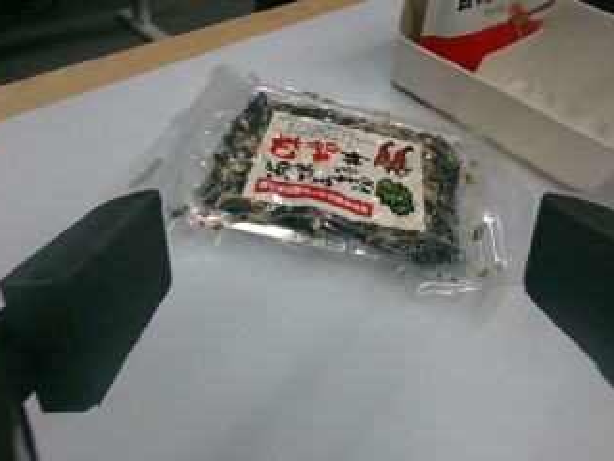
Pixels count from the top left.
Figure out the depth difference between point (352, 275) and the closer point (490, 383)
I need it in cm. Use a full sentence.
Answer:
The additional distance from the camera to point (352, 275), beyond point (490, 383), is 3.3 cm.
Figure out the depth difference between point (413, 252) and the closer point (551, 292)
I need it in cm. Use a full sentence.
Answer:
The additional distance from the camera to point (413, 252), beyond point (551, 292), is 16.8 cm.
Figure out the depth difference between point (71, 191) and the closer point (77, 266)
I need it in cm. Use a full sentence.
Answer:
The additional distance from the camera to point (71, 191), beyond point (77, 266), is 20.7 cm.
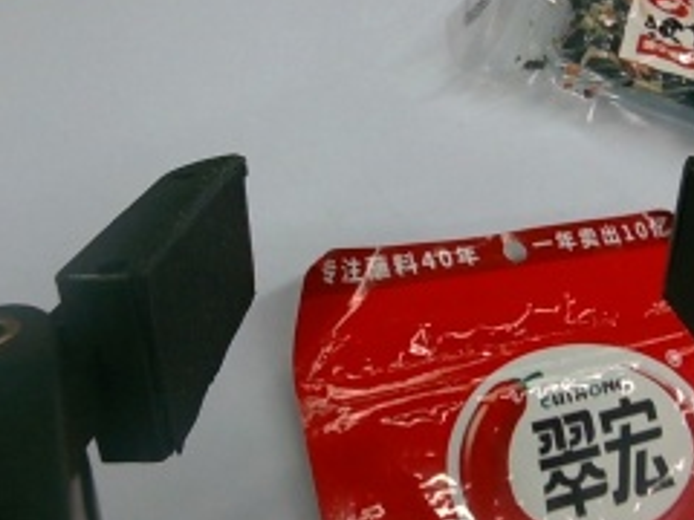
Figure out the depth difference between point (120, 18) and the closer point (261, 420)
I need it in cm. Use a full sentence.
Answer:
The additional distance from the camera to point (120, 18), beyond point (261, 420), is 8.8 cm.
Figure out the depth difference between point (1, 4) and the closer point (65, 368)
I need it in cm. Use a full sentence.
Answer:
The additional distance from the camera to point (1, 4), beyond point (65, 368), is 19.2 cm.
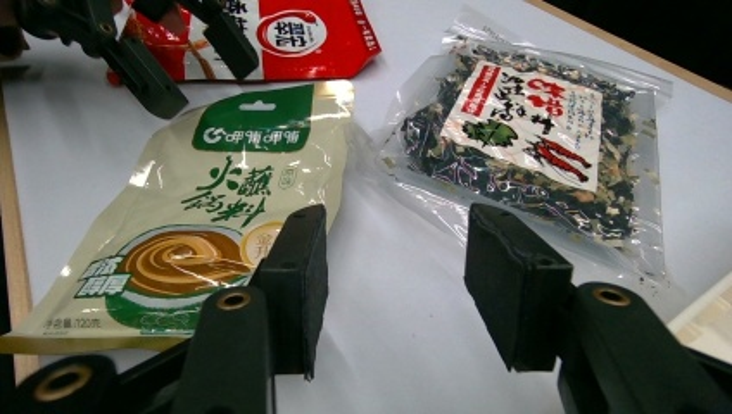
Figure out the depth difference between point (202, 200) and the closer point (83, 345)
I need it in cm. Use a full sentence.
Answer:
The additional distance from the camera to point (202, 200), beyond point (83, 345), is 5.8 cm.
